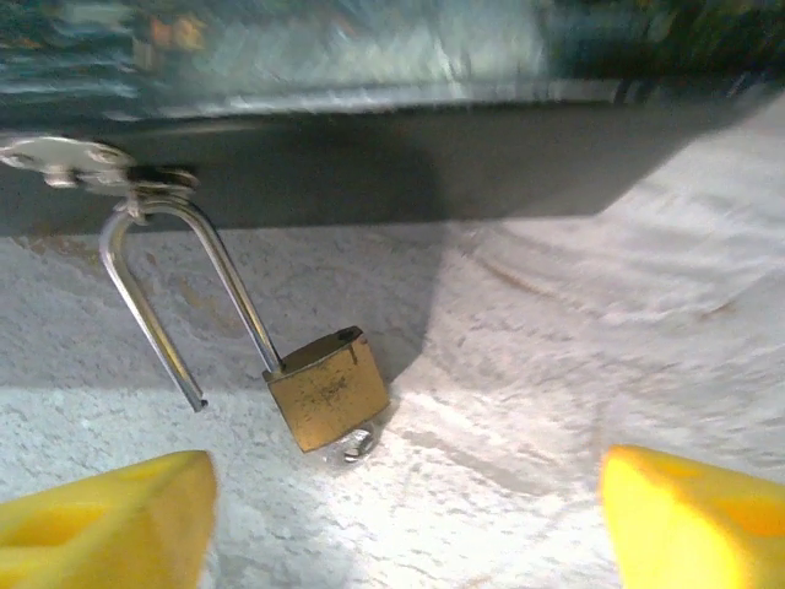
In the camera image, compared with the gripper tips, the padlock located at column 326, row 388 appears higher.
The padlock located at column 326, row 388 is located 4.3 cm from the end effector's fingertips.
